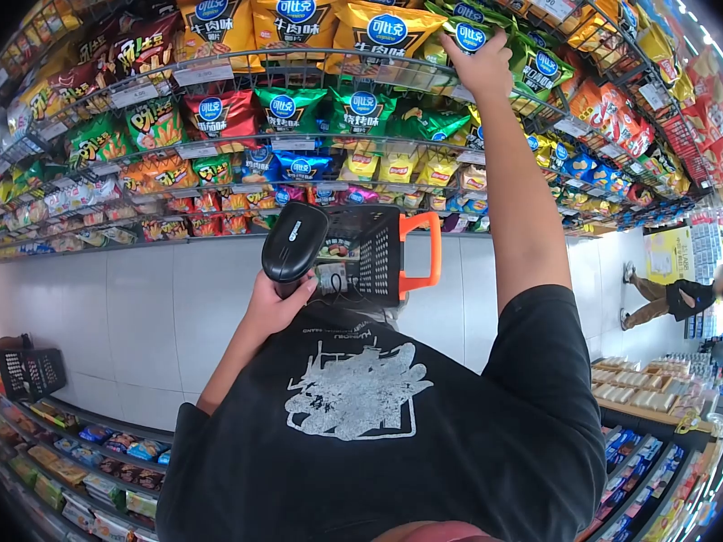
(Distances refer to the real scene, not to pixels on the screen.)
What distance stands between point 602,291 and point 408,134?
256.9 cm

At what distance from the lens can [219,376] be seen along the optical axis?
1.230ft

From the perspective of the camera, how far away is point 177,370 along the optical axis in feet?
4.02

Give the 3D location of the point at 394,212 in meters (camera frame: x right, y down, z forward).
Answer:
(0.122, -0.222, 1.030)

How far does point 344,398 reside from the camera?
0.29 meters

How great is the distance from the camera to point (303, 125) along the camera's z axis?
540mm

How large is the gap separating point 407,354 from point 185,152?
64.3cm

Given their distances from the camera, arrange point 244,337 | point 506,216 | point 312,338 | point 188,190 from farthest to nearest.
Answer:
point 188,190
point 312,338
point 244,337
point 506,216

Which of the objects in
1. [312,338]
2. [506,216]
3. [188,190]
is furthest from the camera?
[188,190]

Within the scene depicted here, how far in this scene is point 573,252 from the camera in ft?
5.99

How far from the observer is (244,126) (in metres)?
0.53

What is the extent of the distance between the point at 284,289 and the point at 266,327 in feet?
0.20

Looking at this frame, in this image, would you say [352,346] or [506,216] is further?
[352,346]

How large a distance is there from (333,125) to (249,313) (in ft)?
1.55

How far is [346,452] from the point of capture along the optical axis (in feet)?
0.69

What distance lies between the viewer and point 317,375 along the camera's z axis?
0.33 metres

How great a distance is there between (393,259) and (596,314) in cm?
222.7

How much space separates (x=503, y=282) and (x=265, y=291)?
30.8 centimetres

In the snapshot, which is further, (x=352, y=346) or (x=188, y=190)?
(x=188, y=190)

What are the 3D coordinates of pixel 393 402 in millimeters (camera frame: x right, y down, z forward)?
(34, 139, 269)

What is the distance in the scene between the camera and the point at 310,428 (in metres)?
0.24

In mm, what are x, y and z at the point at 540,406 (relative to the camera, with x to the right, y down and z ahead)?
(167, 126, 196)
